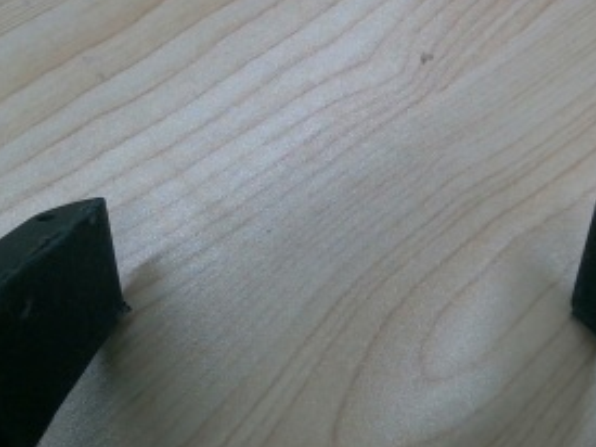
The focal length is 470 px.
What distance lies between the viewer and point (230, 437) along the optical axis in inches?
3.26

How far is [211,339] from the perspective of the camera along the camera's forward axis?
89mm

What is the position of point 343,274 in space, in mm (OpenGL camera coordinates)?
(9, -10, -94)

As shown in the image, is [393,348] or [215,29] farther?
[215,29]

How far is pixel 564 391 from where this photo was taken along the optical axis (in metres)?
0.085

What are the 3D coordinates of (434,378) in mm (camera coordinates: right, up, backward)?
(25, -29, -86)

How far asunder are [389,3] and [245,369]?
0.098 metres

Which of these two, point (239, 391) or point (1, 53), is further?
point (1, 53)

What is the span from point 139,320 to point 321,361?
0.036 meters

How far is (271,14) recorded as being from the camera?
121 millimetres

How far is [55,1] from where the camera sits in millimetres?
123

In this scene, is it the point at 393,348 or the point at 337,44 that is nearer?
the point at 393,348

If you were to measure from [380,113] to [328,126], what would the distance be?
13 millimetres

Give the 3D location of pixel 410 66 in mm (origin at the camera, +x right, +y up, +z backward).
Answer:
(28, 38, -114)

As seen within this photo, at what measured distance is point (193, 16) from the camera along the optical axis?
121 millimetres

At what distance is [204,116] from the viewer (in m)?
0.109

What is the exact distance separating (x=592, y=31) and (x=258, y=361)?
11.6cm

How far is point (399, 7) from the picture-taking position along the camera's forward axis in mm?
122

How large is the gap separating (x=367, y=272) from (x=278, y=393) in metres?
0.029

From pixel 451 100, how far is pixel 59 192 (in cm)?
9.0

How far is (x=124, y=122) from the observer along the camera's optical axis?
0.355 ft
